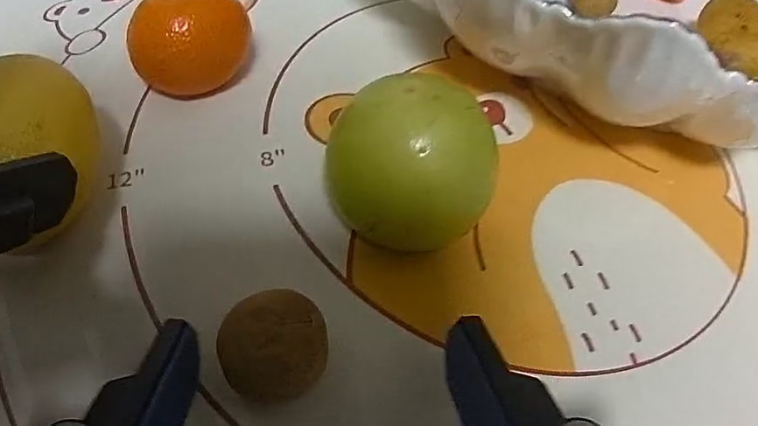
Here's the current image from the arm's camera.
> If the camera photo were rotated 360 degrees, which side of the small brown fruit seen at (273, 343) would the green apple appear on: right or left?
Right
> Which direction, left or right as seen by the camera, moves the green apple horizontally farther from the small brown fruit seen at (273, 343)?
Right
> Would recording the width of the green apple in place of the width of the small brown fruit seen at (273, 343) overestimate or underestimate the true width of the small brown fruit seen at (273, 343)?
Overestimate
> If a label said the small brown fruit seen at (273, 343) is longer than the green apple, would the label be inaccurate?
Yes
